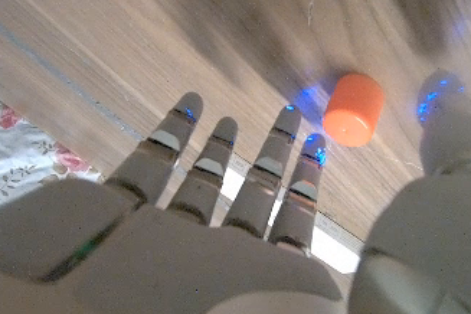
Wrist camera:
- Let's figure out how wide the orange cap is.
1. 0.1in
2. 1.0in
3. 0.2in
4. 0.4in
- 2. 1.0in
